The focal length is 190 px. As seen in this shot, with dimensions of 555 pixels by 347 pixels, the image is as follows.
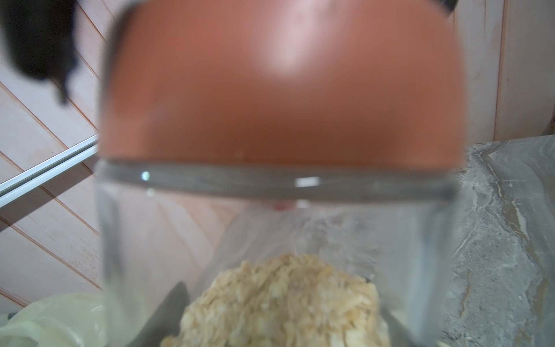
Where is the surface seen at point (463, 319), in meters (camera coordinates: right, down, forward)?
(0.232, 0.160, 0.234)

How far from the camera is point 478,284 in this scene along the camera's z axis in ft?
0.823

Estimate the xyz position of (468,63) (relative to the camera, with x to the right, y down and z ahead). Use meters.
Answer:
(0.427, -0.232, 0.423)

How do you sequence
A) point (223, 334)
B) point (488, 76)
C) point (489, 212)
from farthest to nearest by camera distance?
1. point (488, 76)
2. point (489, 212)
3. point (223, 334)

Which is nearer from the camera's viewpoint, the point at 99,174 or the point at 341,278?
the point at 341,278

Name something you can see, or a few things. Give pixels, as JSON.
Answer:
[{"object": "clear jar", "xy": [126, 240]}]

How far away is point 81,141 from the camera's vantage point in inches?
16.23

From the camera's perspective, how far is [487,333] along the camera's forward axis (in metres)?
0.217

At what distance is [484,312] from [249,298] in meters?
0.323

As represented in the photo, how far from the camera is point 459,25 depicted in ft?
1.300

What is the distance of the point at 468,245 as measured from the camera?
288 millimetres

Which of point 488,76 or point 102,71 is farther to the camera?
point 488,76

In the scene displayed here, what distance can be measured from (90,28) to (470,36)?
2.675ft

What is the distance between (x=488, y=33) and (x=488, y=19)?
0.023 meters

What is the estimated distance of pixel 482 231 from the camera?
0.960 feet

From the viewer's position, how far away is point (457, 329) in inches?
9.04

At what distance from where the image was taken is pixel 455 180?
0.379 meters

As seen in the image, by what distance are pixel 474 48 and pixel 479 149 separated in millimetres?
200
